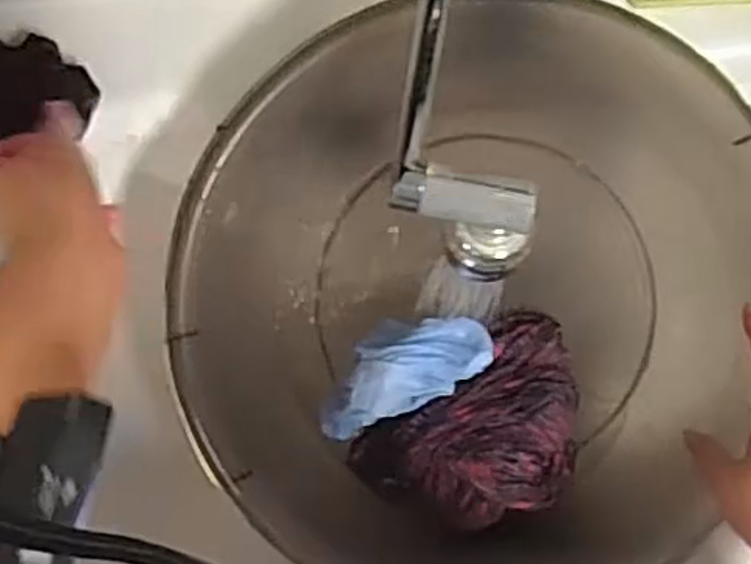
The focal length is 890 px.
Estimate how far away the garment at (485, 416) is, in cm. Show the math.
Endpoints: (325, 425), (577, 423)
Actual size ≈ 17.4 cm
Size in the image = √((577 − 325)² + (425 − 423)²) = 252 px
Depth = focal length × actual size ÷ size in the image = 890 × 17.4 ÷ 252 = 61.5 cm
